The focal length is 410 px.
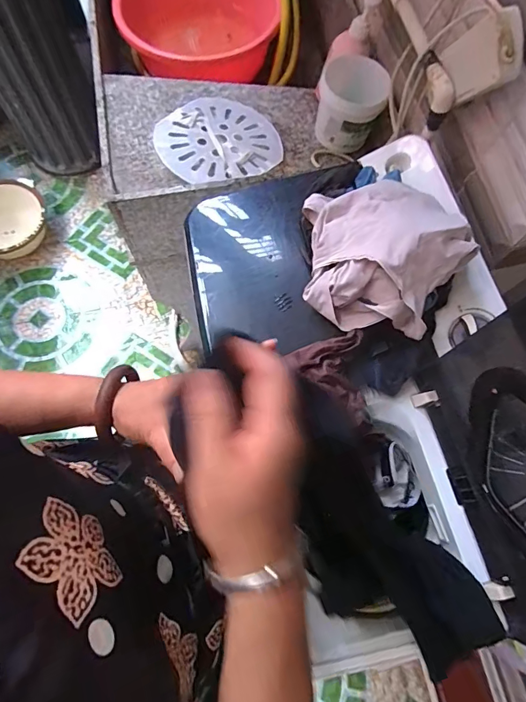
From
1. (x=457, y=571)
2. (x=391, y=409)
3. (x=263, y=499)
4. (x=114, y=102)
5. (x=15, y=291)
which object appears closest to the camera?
(x=263, y=499)

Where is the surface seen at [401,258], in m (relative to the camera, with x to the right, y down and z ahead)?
(0.162, -0.108, 0.483)

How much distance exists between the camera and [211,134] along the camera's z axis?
2.573 ft

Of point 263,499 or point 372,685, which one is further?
point 372,685

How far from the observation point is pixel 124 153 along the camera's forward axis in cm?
74.2

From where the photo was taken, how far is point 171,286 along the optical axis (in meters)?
1.016

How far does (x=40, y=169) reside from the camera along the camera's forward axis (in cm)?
176.3

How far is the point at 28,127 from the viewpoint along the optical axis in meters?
1.870

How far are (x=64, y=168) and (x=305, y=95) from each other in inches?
50.49

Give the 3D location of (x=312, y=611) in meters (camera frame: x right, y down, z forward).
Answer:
(0.059, 0.315, 0.499)

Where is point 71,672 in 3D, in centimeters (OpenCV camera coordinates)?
(-8.5, 14.3, 18.4)

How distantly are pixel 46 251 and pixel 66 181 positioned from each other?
0.352 metres

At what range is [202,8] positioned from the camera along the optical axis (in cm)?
115.6

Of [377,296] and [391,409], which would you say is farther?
[391,409]

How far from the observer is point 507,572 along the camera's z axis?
476mm

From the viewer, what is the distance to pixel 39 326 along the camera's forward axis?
152.8 cm

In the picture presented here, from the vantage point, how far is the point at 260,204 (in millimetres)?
657

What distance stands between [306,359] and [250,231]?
9.46 inches

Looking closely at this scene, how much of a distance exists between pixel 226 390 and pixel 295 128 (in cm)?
78.8

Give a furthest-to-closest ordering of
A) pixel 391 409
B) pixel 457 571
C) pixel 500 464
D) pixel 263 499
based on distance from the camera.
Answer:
pixel 391 409
pixel 457 571
pixel 500 464
pixel 263 499

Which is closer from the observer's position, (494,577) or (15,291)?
(494,577)

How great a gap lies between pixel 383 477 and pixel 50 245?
1.598m

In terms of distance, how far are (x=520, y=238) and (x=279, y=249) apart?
0.334 meters
